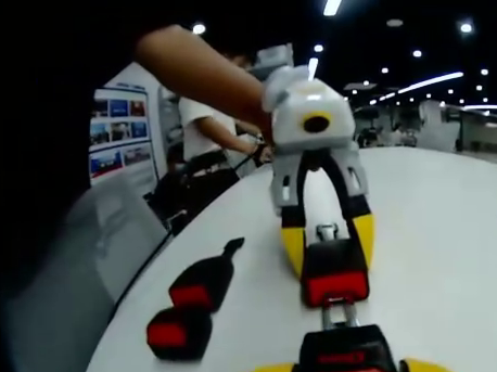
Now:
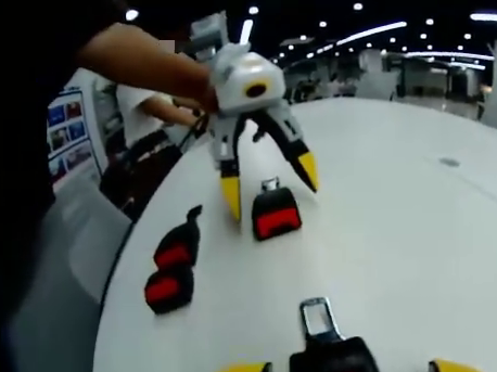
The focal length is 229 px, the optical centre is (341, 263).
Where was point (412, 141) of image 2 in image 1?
[484, 198]
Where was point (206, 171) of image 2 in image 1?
[259, 204]
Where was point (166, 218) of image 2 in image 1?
[203, 246]
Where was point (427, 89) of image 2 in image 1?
[483, 144]
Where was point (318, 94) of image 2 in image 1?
[380, 143]
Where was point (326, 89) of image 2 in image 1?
[387, 138]
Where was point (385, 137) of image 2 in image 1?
[455, 191]
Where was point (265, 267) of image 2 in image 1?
hidden
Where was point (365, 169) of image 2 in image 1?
[438, 226]
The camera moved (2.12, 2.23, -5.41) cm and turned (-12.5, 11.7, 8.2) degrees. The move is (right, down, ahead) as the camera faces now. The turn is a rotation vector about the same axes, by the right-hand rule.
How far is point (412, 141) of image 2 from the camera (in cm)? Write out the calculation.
Same point in image 1: (484, 198)
Lens distortion: too large to triangulate
Estimated depth ≈ 44.6 cm
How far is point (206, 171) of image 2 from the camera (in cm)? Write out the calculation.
Same point in image 1: (259, 204)
Lens distortion: too large to triangulate
Estimated depth ≈ 45.8 cm
